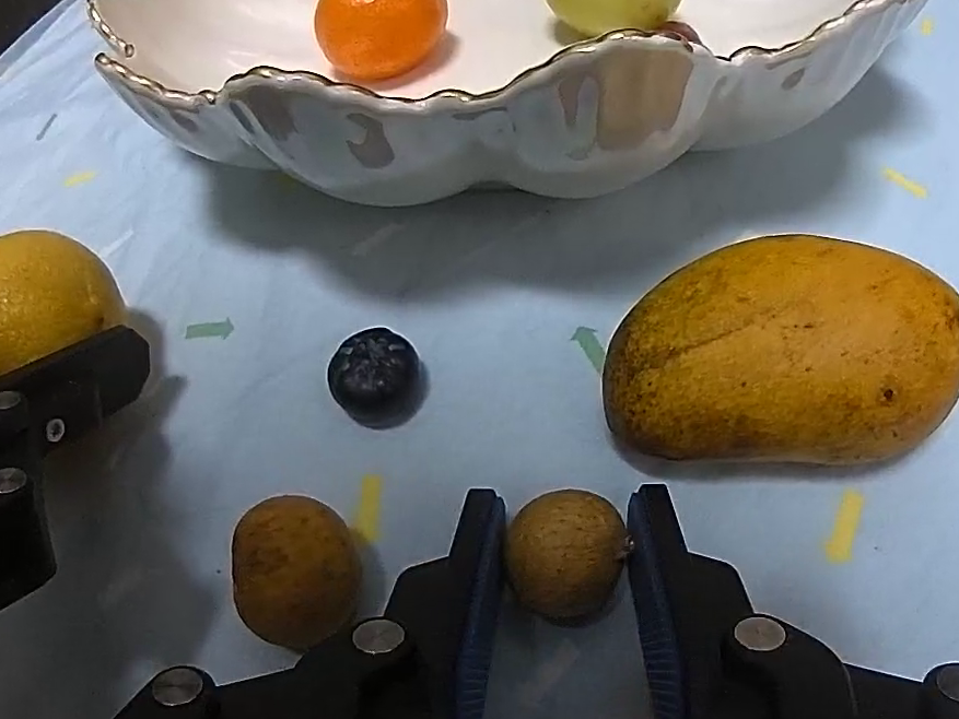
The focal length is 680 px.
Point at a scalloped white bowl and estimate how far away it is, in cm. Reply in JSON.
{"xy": [444, 148], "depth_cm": 12.9}
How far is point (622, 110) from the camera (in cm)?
11.9
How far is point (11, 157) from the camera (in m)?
0.22
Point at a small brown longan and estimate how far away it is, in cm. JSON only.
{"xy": [563, 553], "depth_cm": 10.6}
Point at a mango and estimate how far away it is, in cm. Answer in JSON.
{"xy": [785, 349], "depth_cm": 11.4}
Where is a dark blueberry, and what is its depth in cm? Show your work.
Position in the image: (376, 375)
Opposite edges: (342, 408), (408, 342)
Span in the image = √((408 − 342)² + (408 − 342)²) = 93 px
Physical span ≈ 2.1 cm
Distance from the camera = focal length × physical span ÷ span in the image = 680 × 2.1 ÷ 93 = 15.4 cm
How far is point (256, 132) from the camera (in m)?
0.12
